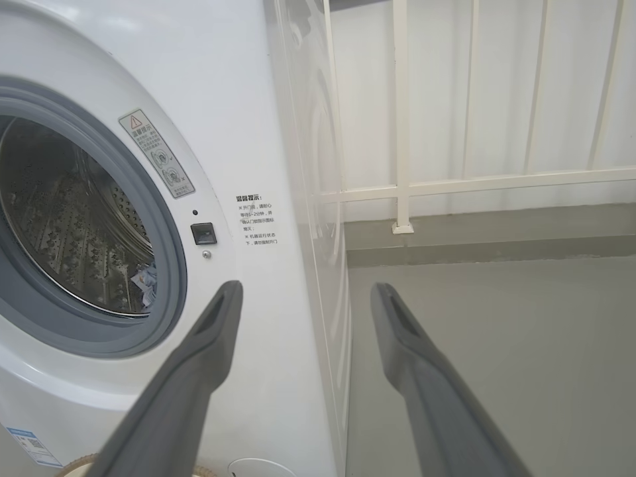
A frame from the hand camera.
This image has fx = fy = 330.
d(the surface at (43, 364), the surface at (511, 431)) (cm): 76.4
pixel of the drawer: not visible
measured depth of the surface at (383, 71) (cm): 114.0
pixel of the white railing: (404, 132)
